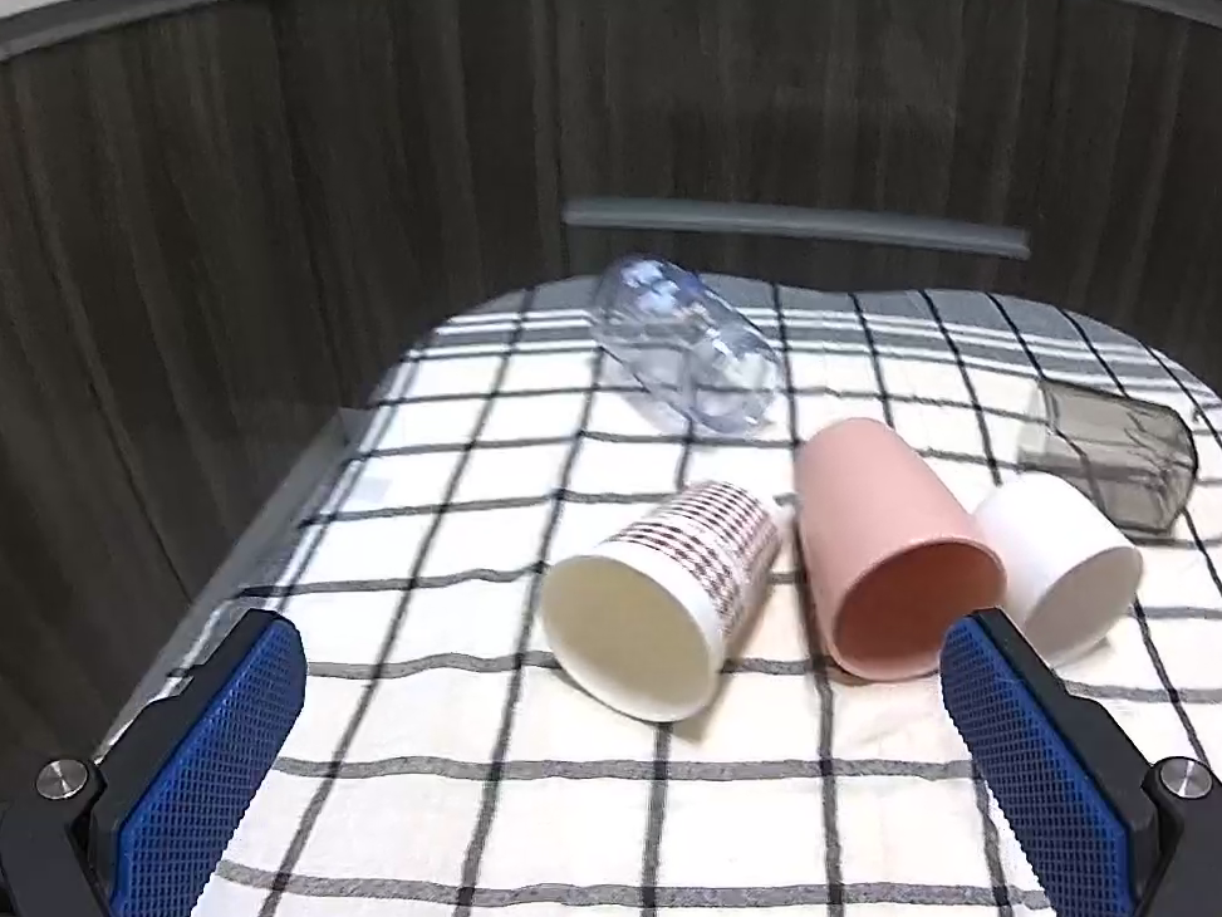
Question: Which way would a fan aimed from the smoky grey square cup located at (x=1114, y=452) at the patterned paper cup located at (x=661, y=596) push the air, right or left as seen by the camera?
Answer: left

Question: Pushing the patterned paper cup located at (x=661, y=596) away from the white cup located at (x=1066, y=565): left or right, camera view?
Answer: left

Question: A scanner reads this picture one horizontal line at a time, beginning with the top line. Which of the smoky grey square cup located at (x=1114, y=452) or the patterned paper cup located at (x=661, y=596) does it reach first?
Answer: the smoky grey square cup

Question: From the camera's own point of view, is the white cup located at (x=1066, y=565) toward its left or right?
Answer: right

